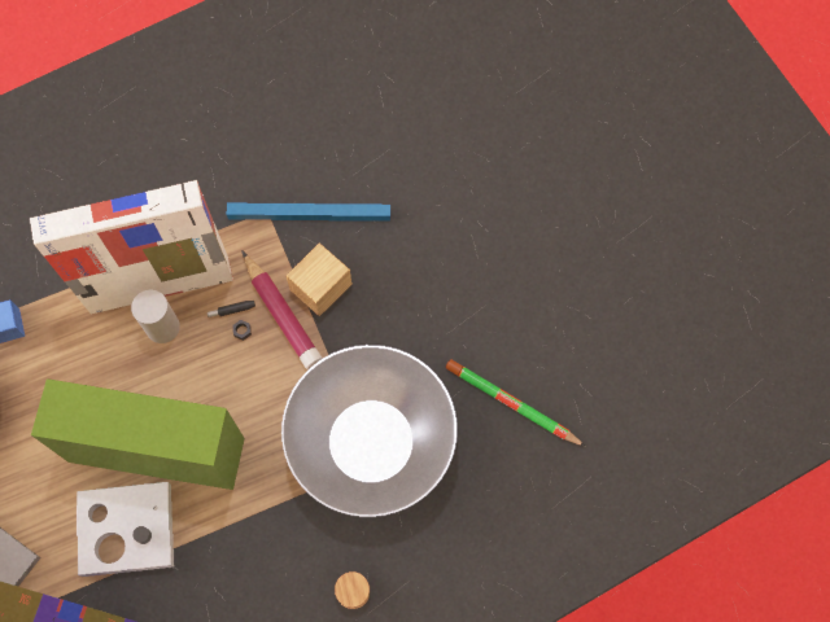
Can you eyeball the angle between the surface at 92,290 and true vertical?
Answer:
0 degrees.
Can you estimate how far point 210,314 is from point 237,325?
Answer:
3 cm.
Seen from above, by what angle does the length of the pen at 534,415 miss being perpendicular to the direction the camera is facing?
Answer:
32 degrees.
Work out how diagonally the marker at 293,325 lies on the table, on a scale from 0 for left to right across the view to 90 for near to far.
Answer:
57 degrees.
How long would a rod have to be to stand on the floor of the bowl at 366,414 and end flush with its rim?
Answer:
5 cm.
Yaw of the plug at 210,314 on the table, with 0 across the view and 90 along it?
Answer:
15 degrees.
